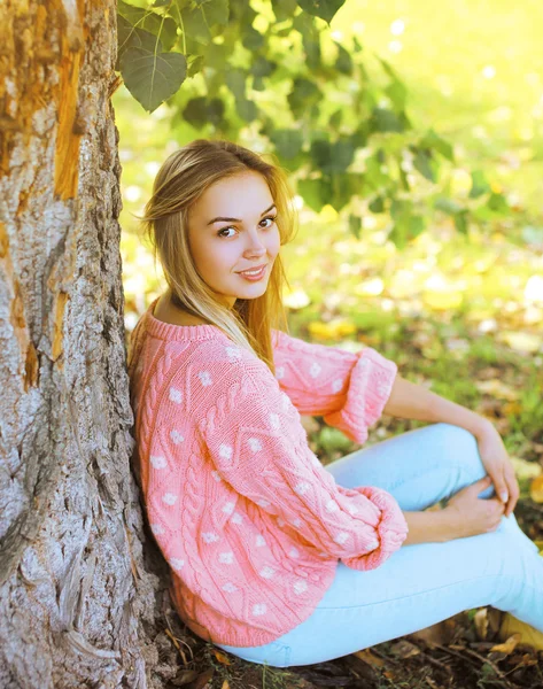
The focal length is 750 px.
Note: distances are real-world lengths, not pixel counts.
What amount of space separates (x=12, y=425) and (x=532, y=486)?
1.73 meters

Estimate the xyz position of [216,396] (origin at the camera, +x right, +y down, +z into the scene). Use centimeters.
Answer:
(-10, 10, 139)

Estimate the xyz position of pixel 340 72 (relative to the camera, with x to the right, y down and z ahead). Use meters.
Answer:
(0.21, -0.83, 2.29)

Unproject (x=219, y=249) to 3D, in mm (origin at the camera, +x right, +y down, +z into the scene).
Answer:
(-107, -196, 1541)

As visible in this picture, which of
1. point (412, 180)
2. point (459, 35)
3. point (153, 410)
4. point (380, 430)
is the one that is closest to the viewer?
point (153, 410)

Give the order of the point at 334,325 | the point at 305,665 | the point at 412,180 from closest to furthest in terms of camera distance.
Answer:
the point at 305,665, the point at 334,325, the point at 412,180

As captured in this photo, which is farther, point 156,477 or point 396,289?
point 396,289

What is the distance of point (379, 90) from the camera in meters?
2.41

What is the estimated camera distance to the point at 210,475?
146 cm

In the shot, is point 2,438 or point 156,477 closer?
point 2,438

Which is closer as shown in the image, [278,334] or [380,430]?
[278,334]

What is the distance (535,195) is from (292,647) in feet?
10.2

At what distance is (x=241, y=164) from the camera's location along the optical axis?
1.54m

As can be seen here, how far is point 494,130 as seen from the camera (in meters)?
4.43

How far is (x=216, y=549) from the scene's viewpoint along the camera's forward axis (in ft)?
4.97

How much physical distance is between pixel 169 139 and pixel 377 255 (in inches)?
50.5

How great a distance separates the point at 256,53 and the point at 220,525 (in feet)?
4.68

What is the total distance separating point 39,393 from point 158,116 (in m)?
3.77

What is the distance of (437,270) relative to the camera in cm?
361

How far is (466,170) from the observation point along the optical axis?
4109 mm

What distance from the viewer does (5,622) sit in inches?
45.3

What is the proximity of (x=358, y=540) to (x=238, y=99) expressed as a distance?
1297 millimetres

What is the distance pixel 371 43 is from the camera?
16.5ft
